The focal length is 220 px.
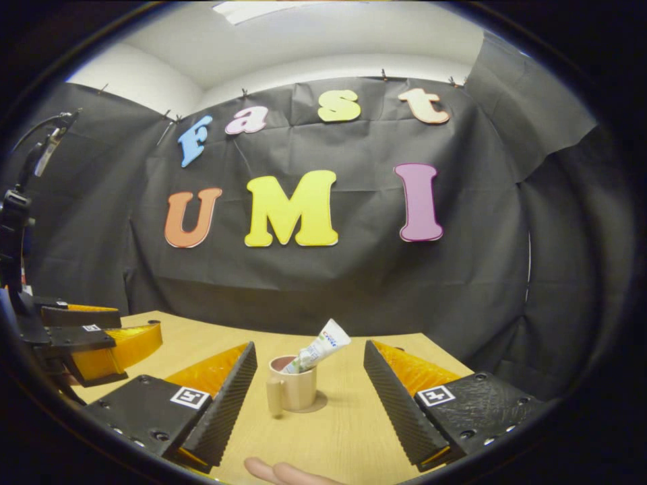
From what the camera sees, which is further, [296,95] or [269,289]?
[296,95]

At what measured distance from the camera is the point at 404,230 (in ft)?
2.20

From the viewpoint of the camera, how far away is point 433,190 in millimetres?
656

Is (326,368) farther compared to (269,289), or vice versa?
(269,289)

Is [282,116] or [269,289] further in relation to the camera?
[282,116]

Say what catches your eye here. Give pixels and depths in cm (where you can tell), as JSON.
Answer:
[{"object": "round coaster", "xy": [317, 403], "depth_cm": 29.5}, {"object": "cup", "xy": [291, 390]}, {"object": "table", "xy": [350, 432]}]

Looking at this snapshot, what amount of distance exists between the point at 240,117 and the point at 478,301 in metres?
1.49

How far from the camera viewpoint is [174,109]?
1084mm

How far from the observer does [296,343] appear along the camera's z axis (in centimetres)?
61.9

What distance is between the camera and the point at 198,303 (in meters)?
0.77

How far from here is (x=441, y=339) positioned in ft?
2.01

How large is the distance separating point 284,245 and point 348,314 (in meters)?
0.36

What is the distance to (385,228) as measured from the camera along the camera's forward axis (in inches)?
27.35

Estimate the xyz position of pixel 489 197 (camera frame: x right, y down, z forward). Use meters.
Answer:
(0.612, -0.193, 0.601)

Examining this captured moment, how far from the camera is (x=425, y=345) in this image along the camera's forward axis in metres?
0.54

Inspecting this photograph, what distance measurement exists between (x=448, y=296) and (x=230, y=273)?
2.635 ft

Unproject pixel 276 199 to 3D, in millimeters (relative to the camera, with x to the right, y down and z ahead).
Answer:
(-183, -196, 826)

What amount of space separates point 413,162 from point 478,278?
52.1cm
